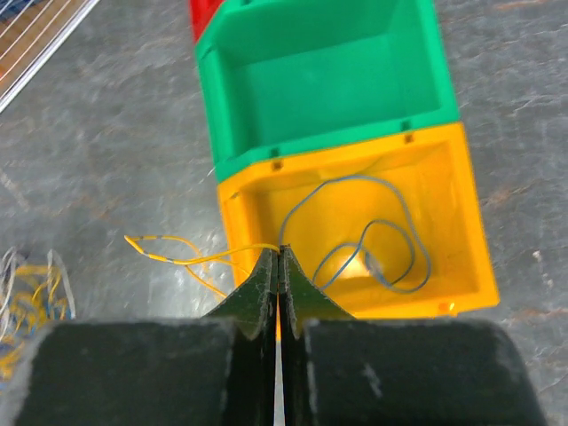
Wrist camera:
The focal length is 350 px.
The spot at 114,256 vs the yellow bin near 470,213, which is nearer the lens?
The yellow bin near 470,213
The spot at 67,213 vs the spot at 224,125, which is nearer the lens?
The spot at 224,125
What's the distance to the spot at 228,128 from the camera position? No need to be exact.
Approximately 27 cm
